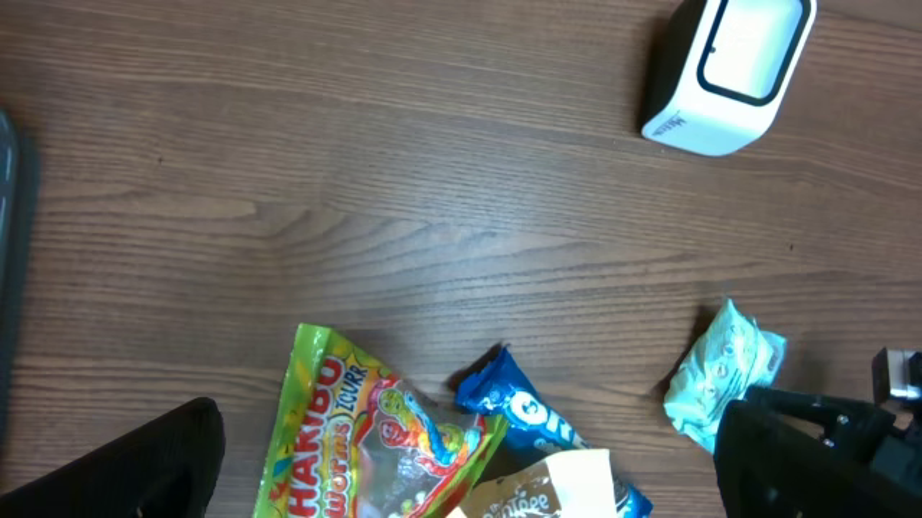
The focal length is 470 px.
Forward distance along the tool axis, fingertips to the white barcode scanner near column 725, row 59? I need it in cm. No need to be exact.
31 cm

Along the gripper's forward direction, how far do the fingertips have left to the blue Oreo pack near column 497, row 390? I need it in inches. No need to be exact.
8 in

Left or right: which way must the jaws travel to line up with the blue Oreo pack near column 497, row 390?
Right

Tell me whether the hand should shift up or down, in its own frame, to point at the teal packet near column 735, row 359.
Down

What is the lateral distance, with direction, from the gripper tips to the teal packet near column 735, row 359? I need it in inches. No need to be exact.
Right by 9 in

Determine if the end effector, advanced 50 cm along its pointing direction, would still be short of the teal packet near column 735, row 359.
No

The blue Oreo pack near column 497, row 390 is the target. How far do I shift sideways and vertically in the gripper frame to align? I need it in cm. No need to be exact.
Right by 3 cm, then down by 17 cm

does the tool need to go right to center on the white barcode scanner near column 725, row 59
Yes

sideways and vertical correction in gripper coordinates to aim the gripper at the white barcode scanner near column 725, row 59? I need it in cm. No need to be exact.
Right by 20 cm, then up by 5 cm

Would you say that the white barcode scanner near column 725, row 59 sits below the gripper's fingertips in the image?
No

